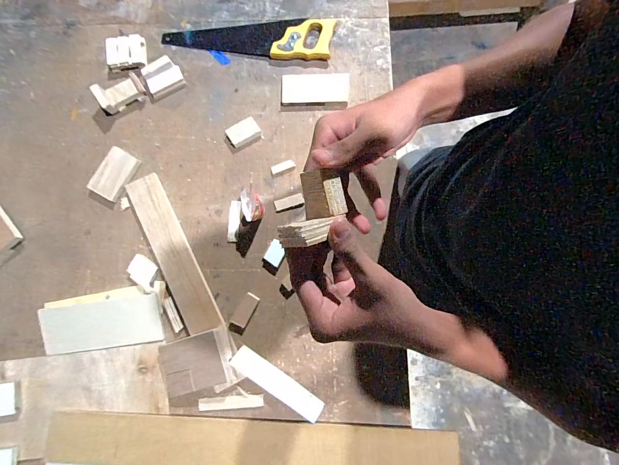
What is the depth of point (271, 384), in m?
0.61
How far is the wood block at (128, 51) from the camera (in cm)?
72.5
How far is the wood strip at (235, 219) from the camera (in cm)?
67.7
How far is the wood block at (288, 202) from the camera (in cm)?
67.8
